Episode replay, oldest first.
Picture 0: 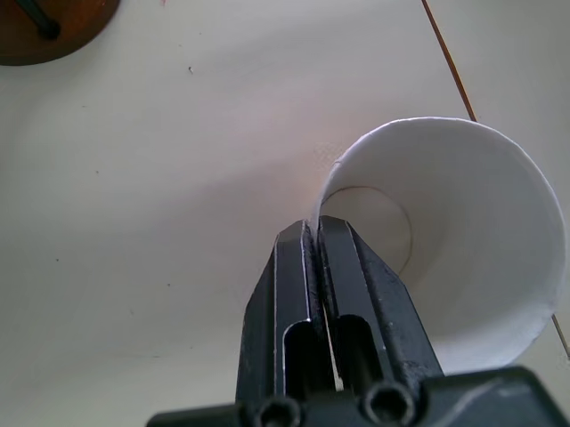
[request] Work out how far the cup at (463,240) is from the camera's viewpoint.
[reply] ~11.8 centimeters
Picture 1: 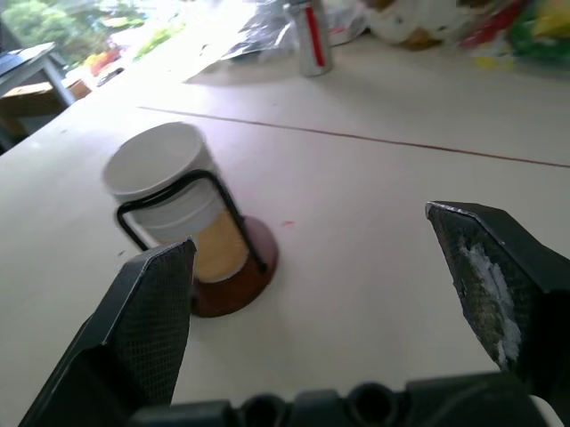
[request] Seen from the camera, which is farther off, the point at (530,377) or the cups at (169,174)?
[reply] The cups at (169,174)
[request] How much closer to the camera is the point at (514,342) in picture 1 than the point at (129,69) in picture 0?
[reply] 9.2 centimeters
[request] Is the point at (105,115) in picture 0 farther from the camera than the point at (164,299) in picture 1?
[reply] Yep
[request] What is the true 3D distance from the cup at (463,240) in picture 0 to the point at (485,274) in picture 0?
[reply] ~1.4 centimeters
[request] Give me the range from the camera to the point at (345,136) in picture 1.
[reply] ~41.2 centimeters
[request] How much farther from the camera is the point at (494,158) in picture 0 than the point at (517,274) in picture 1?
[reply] 3.4 centimeters
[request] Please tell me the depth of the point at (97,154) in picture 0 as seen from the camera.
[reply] ~15.1 centimeters
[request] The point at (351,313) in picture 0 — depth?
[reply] ~6.2 centimeters
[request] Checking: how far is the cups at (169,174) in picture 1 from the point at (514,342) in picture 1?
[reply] ~20.4 centimeters
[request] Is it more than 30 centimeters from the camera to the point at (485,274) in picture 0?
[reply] Nope
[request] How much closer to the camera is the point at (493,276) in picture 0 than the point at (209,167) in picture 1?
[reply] 12.5 centimeters
